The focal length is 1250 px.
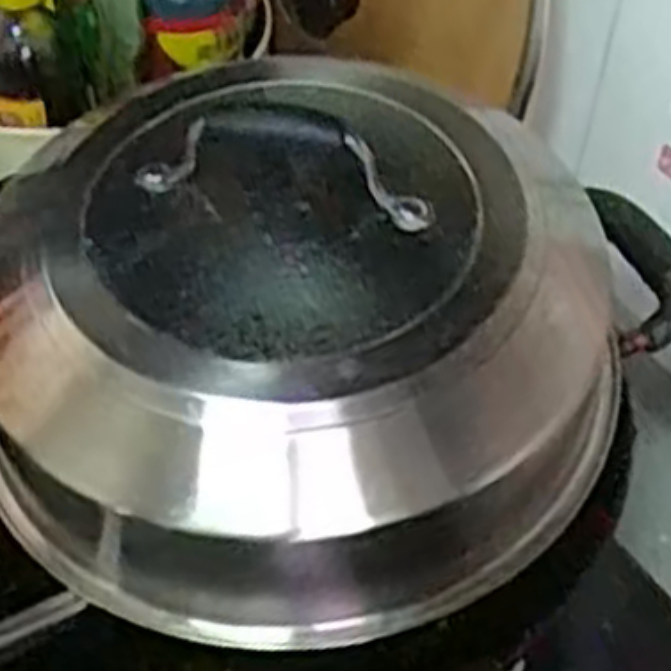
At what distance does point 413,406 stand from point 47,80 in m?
0.417

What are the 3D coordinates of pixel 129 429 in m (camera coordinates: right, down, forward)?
(-0.071, 0.032, 0.431)

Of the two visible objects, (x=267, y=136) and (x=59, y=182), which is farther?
(x=59, y=182)

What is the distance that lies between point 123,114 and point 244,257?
103 mm

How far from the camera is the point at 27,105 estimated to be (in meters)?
0.729

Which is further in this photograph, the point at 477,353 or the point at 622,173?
the point at 622,173

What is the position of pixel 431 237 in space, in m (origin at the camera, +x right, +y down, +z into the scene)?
(0.036, -0.036, 0.462)

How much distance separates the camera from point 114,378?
1.431 ft

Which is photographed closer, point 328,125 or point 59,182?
point 328,125

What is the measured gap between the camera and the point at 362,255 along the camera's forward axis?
1.488 ft

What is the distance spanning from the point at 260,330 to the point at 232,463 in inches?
1.90

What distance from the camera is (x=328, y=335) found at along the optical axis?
1.419 ft

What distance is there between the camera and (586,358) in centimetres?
45.7

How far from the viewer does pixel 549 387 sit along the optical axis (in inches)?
17.51

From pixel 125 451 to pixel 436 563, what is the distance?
0.382 feet

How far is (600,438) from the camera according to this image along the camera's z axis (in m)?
0.482

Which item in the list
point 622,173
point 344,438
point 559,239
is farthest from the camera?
point 622,173

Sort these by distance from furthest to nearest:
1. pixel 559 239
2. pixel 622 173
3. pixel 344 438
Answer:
pixel 622 173, pixel 559 239, pixel 344 438

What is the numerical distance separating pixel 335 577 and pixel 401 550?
0.085 ft

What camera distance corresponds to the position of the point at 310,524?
1.370 ft

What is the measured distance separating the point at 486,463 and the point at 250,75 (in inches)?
8.33

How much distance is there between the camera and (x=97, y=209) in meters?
0.491

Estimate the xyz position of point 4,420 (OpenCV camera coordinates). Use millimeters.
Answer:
(-120, 31, 457)
